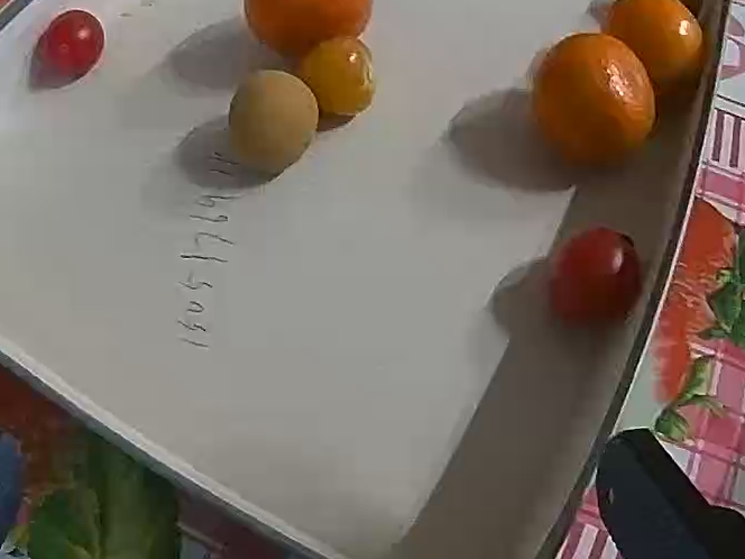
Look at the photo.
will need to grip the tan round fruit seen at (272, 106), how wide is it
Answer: 2.5 centimetres
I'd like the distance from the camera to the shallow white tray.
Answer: 17.3 centimetres
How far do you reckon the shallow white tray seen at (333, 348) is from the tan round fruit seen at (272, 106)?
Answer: 6.7 centimetres
